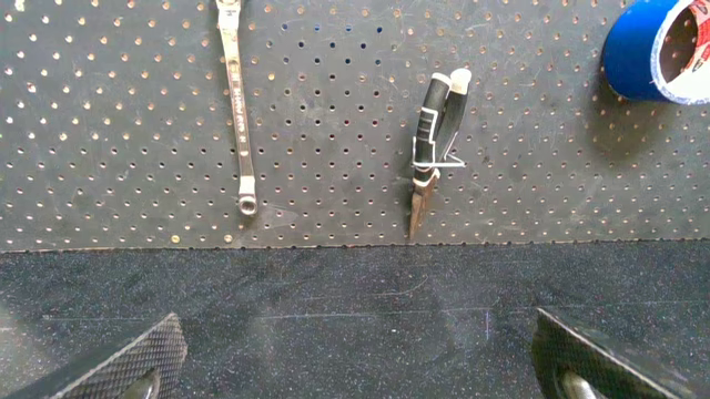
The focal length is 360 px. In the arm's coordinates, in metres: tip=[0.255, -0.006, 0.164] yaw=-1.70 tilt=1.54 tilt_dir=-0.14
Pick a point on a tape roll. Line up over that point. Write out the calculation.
Tape roll: at (657, 48)
Spot straight below the gripper: below the image
Offset right in the image ≈ 0.223 m
Offset up in the image ≈ 0.245 m
Image right, in the arm's axes = (cos(yaw), sin(yaw)) = (cos(-1.70), sin(-1.70)) = (-0.129, -0.992)
Image up, in the arm's axes = (-sin(yaw), cos(yaw)) = (0.992, -0.129)
Move = offset right · image right + offset up · image up = 0.223 · (-0.129, -0.992) + 0.245 · (0.992, -0.129) = (0.214, -0.253) m
New position = tip + move = (0.255, -0.006) + (0.214, -0.253) = (0.469, -0.259) m
Length of the move = √(0.214² + (-0.253)²) = 0.331 m
Already lined up (within 0.02 m)? 0.331 ≥ 0.02, so no
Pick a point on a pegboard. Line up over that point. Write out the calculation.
Pegboard: at (585, 171)
Spot straight below the gripper: below the image
Offset right in the image ≈ 0.230 m
Offset up in the image ≈ 0.279 m
Image right, in the arm's axes = (cos(yaw), sin(yaw)) = (cos(-1.70), sin(-1.70)) = (-0.129, -0.992)
Image up, in the arm's axes = (-sin(yaw), cos(yaw)) = (0.992, -0.129)
Move = offset right · image right + offset up · image up = 0.230 · (-0.129, -0.992) + 0.279 · (0.992, -0.129) = (0.247, -0.264) m
New position = tip + move = (0.255, -0.006) + (0.247, -0.264) = (0.502, -0.270) m
Length of the move = √(0.247² + (-0.264)²) = 0.362 m
Already lined up (within 0.02 m)? 0.362 ≥ 0.02, so no
